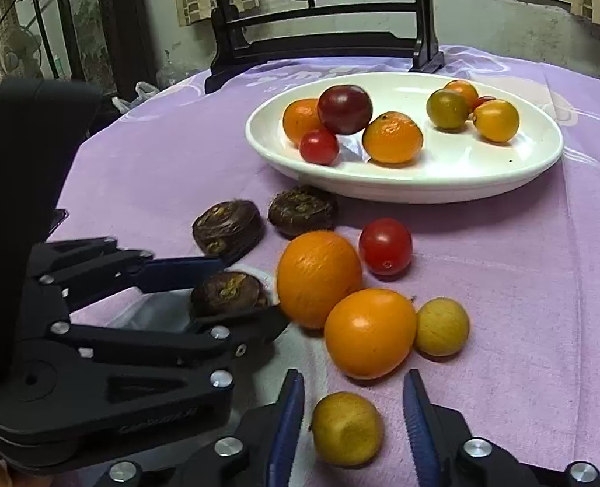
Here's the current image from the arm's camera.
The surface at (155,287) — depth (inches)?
The camera is 7.1in from the surface at (155,287).
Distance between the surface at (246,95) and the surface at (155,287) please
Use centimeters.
approx 36.9cm
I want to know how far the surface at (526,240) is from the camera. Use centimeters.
Its depth is about 18.6cm.
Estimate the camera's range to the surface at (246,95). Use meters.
Looks like 0.470m.
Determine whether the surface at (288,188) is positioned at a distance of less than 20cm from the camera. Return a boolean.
False
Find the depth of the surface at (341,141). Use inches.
About 11.5in.
